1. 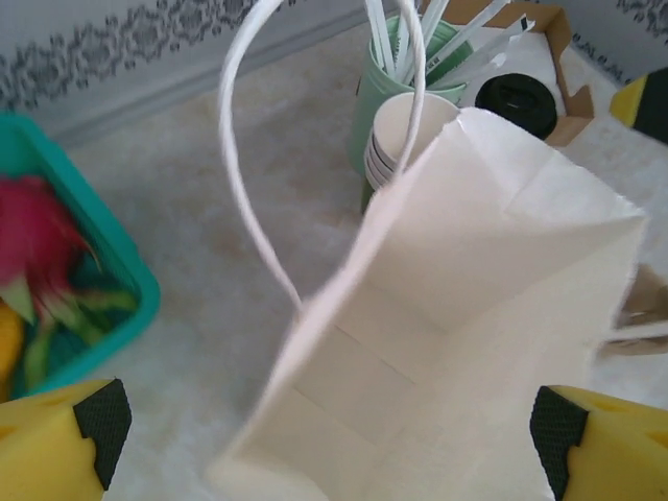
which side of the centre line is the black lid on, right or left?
right

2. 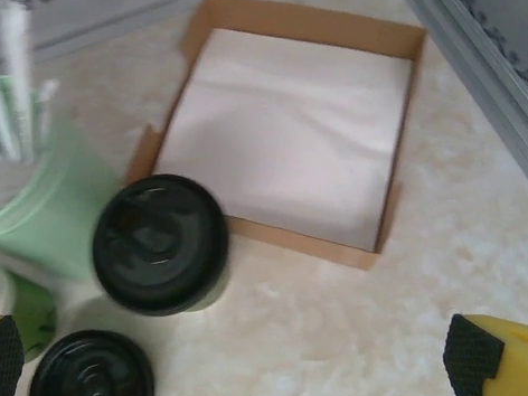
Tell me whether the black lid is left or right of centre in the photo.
left

